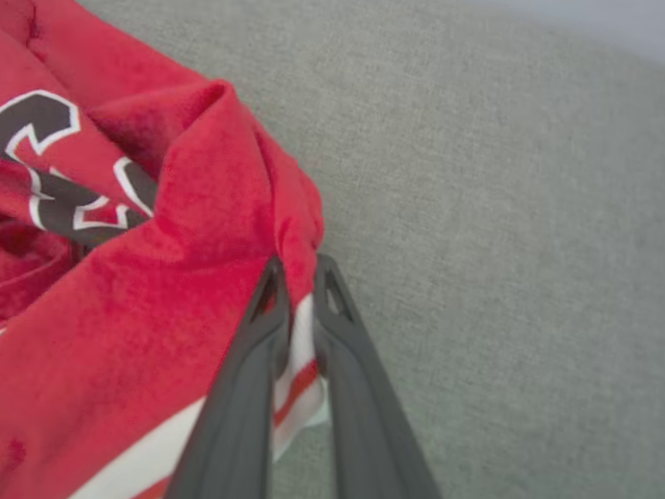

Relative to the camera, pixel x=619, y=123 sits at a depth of 22.5 centimeters.
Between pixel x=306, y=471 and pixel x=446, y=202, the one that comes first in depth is pixel x=306, y=471.
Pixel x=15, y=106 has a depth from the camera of 11.9 centimeters.
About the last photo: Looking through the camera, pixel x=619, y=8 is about 35.5 centimeters away.
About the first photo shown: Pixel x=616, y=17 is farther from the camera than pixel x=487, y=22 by 11.7 centimeters.
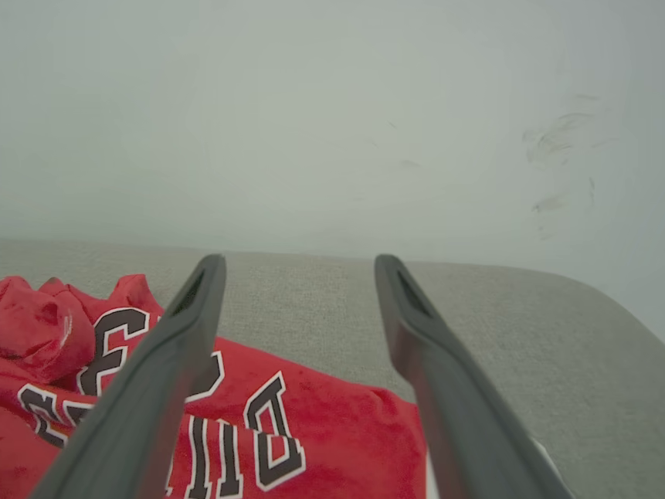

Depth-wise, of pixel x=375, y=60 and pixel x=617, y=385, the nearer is pixel x=617, y=385.
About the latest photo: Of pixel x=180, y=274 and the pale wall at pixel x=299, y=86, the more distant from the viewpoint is the pale wall at pixel x=299, y=86.
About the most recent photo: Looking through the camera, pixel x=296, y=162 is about 53.1 centimeters away.
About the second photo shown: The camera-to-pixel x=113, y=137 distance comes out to 51.2 centimeters.
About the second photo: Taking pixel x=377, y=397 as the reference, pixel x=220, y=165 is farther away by 30.3 centimeters.
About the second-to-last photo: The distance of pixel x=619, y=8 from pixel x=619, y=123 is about 22.2 centimeters.
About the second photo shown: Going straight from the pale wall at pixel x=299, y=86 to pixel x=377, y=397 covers 40.2 centimeters.
